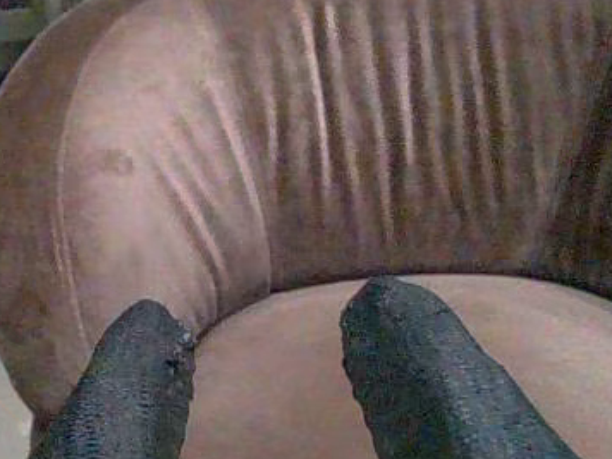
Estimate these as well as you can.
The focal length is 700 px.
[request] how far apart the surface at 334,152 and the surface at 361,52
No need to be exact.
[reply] about 4 in
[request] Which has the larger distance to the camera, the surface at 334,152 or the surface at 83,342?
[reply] the surface at 334,152
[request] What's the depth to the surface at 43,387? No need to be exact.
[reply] about 22 in
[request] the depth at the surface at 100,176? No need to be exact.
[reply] about 23 in
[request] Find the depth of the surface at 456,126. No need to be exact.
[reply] about 32 in
